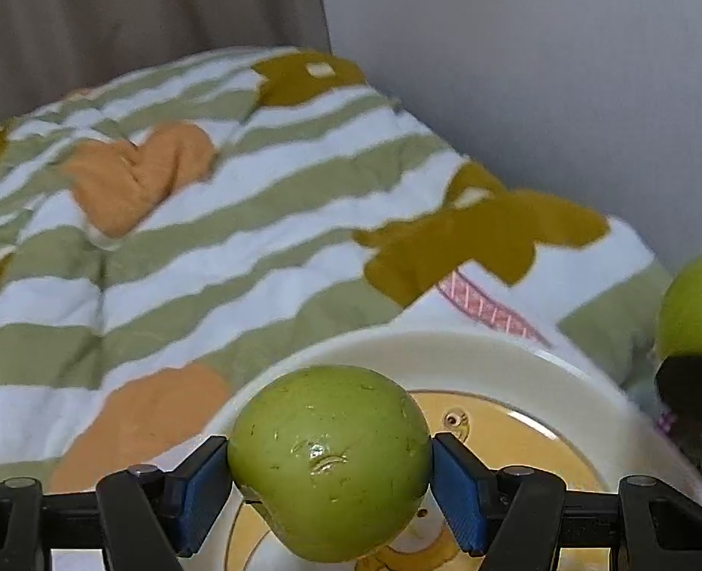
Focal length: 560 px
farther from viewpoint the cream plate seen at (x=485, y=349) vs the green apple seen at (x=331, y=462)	The cream plate
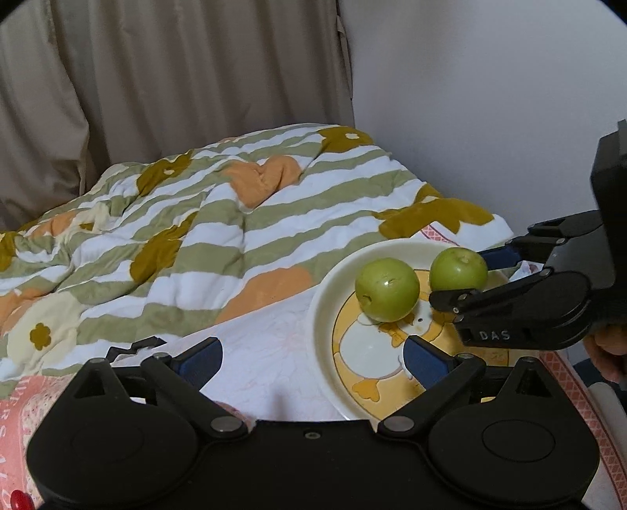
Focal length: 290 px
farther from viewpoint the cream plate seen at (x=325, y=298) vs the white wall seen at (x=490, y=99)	The white wall
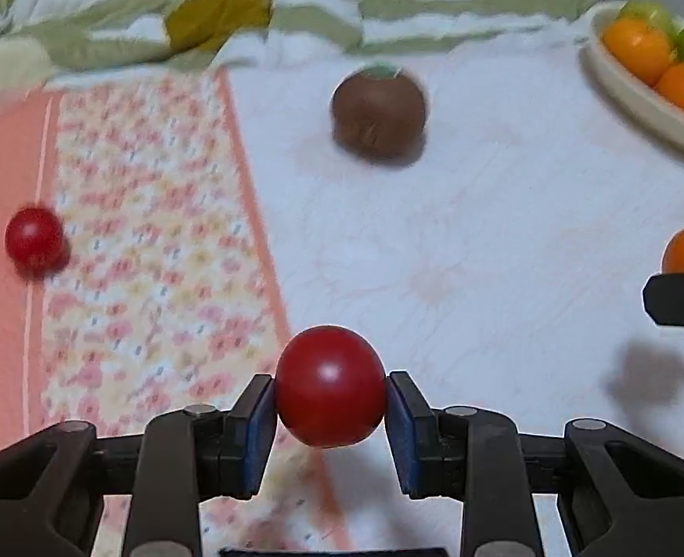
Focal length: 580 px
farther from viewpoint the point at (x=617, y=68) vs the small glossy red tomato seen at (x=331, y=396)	The point at (x=617, y=68)
